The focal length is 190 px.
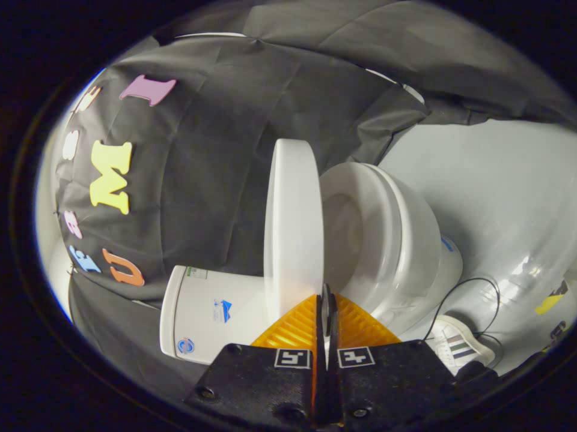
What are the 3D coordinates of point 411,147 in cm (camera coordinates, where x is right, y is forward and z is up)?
(56.2, 72.5, 38.5)

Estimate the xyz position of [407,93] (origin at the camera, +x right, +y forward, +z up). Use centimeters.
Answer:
(53.8, 62.4, 71.1)

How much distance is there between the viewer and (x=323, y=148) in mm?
921

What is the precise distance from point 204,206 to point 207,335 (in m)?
0.720

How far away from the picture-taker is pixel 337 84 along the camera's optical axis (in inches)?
26.51

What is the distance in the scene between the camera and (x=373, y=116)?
2.614 feet

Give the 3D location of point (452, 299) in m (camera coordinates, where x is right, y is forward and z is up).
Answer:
(0.411, 0.318, -0.256)

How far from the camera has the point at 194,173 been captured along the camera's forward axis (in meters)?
0.822

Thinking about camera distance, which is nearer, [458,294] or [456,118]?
[458,294]

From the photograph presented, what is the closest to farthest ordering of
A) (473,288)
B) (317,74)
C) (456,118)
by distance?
(473,288), (456,118), (317,74)

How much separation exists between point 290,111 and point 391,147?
58.7cm

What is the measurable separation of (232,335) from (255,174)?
0.779 m

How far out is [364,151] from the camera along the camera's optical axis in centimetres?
95.6

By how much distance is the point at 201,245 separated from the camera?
101.3 centimetres

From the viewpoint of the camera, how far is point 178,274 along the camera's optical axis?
0.504 meters

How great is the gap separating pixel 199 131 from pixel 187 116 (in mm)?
112

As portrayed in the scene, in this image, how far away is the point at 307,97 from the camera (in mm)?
723

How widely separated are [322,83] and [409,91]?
47.9 cm

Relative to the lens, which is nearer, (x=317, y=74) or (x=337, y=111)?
(x=317, y=74)

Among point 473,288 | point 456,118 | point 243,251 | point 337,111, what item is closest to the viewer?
point 473,288

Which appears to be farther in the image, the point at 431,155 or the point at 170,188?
the point at 170,188

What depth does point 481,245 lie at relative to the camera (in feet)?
0.988

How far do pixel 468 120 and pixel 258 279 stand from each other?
3.287 feet
